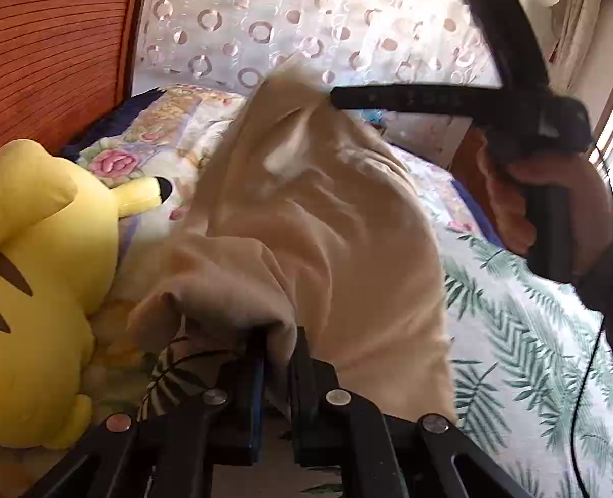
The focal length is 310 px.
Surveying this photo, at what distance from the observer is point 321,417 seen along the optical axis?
2.91 inches

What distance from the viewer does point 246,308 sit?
0.108 m

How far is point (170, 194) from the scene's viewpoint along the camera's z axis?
1.689 ft

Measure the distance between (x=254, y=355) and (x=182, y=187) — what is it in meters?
0.568

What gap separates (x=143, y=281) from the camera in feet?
1.302

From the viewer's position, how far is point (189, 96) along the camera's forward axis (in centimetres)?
95.8

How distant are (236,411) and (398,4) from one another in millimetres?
2040

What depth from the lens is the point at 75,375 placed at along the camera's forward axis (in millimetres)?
248

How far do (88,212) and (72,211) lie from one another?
29 mm

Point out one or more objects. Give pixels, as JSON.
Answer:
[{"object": "cloth", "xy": [311, 224]}]

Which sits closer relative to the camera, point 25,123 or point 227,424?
point 227,424

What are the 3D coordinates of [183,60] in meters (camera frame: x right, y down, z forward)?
(-0.706, -1.147, 1.526)

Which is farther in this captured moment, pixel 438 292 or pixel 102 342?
pixel 102 342

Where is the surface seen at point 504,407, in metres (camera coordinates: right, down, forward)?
(0.147, 0.111, 0.172)

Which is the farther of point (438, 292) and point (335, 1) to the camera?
point (335, 1)

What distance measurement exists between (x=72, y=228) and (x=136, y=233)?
0.524 feet

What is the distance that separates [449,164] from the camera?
6.762 feet

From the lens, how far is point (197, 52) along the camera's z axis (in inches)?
59.41
